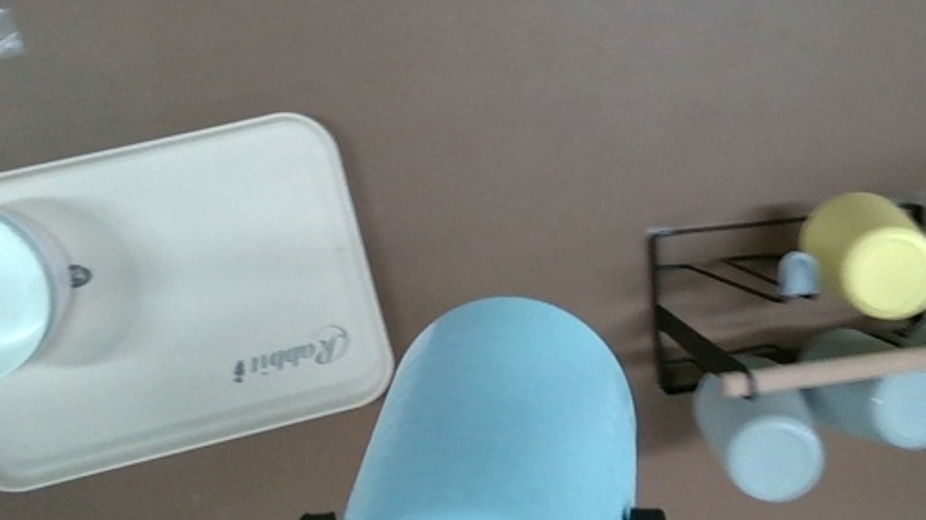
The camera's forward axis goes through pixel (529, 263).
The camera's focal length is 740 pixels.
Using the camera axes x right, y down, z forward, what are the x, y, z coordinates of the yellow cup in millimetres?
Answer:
[204, -2, 432]
